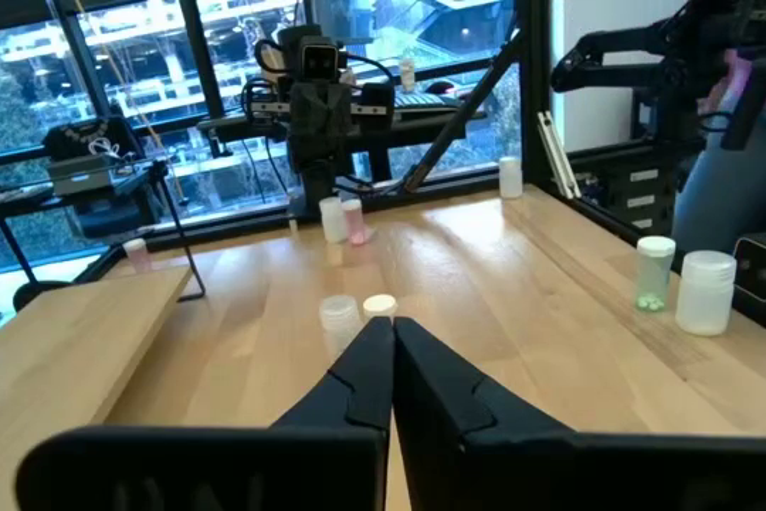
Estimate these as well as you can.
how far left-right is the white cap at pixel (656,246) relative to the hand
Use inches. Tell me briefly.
9.6 inches right, approximately.
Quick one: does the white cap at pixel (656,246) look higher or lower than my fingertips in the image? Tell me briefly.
The white cap at pixel (656,246) is higher in the image.
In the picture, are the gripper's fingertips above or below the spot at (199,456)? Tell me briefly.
The gripper's fingertips appear above the spot at (199,456) in the picture.
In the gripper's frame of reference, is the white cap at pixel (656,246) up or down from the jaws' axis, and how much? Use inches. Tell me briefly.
Shift 2.5 inches down.
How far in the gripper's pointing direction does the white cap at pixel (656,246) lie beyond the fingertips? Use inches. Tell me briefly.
Still 10.4 inches.
